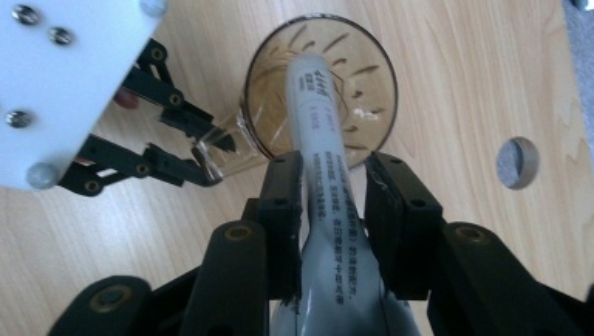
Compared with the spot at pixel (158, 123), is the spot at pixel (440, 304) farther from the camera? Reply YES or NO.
NO.
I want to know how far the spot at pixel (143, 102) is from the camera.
237 mm.
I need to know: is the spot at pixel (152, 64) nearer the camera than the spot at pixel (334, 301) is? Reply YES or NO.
NO.
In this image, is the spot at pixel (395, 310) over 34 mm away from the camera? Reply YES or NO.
YES.
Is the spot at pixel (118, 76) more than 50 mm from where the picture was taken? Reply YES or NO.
YES.
